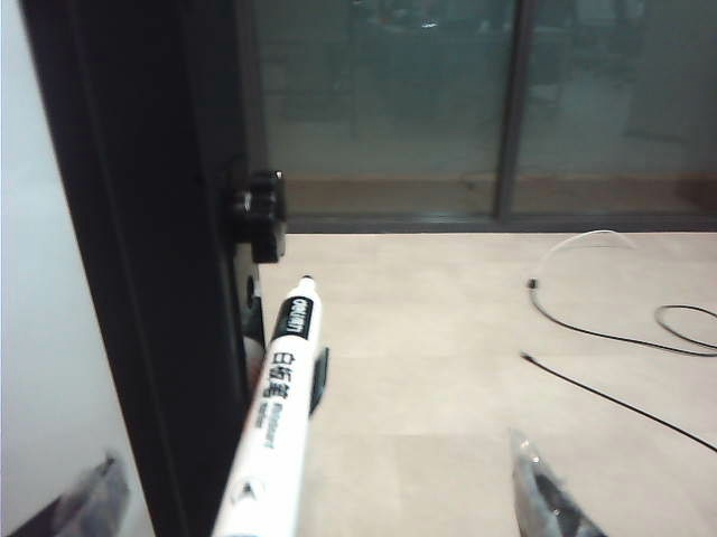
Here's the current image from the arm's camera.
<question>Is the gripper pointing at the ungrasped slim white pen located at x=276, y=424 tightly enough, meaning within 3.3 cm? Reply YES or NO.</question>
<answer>YES</answer>
